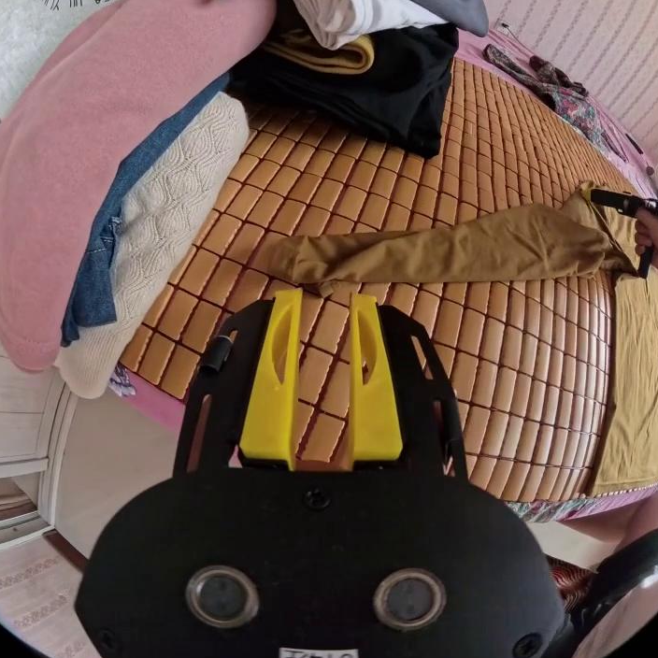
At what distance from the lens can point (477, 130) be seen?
0.271 metres

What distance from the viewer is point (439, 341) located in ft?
0.644

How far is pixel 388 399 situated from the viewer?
0.077m

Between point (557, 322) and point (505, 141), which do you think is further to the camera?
point (505, 141)

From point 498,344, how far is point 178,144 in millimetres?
300

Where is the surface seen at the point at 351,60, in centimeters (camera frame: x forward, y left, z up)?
(14.4, -2.0, 22.2)

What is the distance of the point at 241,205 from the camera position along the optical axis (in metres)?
0.204

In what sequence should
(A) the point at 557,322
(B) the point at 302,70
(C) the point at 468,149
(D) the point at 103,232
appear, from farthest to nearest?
(C) the point at 468,149 → (A) the point at 557,322 → (B) the point at 302,70 → (D) the point at 103,232

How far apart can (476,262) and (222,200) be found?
0.236m

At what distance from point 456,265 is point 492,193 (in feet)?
0.403

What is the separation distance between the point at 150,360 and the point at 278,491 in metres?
0.174

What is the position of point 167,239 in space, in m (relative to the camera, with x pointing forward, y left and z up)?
(0.165, 0.120, 0.063)

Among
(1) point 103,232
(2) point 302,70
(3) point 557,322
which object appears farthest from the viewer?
(3) point 557,322

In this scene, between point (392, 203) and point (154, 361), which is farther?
point (392, 203)

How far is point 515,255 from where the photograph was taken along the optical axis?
0.715 feet

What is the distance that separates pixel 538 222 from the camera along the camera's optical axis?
9.26 inches

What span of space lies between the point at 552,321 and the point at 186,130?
0.368m

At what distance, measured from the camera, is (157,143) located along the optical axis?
11.9cm

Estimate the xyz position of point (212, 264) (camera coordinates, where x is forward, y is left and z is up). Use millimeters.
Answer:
(191, 92, 49)

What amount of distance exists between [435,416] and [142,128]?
0.187m

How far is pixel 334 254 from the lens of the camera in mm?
200

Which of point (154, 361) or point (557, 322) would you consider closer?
point (154, 361)

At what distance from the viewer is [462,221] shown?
8.72 inches
